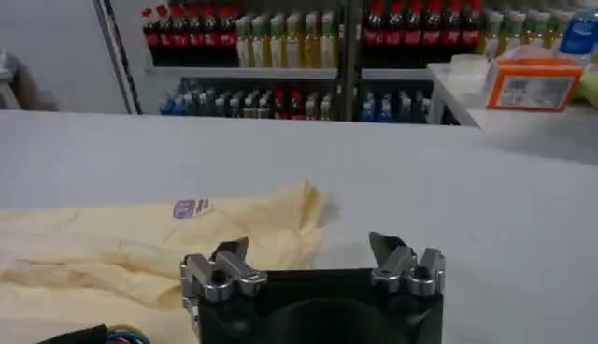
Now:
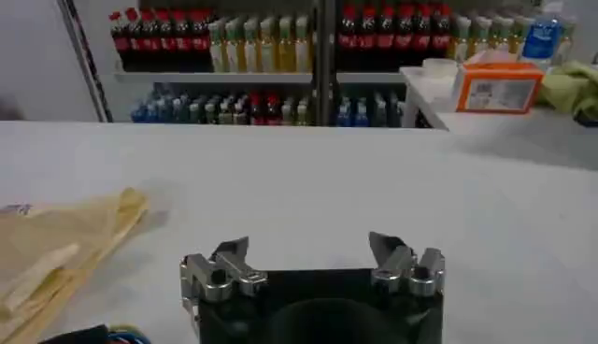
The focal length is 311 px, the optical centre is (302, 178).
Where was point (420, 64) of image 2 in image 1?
[449, 61]
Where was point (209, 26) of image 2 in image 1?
[236, 22]
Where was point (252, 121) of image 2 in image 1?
[276, 116]
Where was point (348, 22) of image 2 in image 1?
[374, 18]
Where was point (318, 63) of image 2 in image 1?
[343, 59]
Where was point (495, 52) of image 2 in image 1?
[530, 48]
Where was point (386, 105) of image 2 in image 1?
[411, 102]
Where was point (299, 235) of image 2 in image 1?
[330, 225]
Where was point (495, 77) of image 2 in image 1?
[530, 73]
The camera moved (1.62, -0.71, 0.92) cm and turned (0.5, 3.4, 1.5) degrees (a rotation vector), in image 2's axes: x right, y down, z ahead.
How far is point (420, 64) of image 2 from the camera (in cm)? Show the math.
In image 1: (449, 61)
Lens distortion: small
Corrected for the turn = (449, 61) rotated by (-0.5, -3.4, -1.5) degrees = (424, 64)
Shift in x = 424 - 420 = 4 px, too small to triangulate
Depth by eye ~ 125.0 cm
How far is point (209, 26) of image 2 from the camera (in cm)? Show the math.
In image 1: (236, 22)
Lens distortion: small
Corrected for the turn = (236, 22) rotated by (-0.5, -3.4, -1.5) degrees = (213, 25)
Shift in x = 213 - 209 = 4 px, too small to triangulate
Depth by eye ~ 126.2 cm
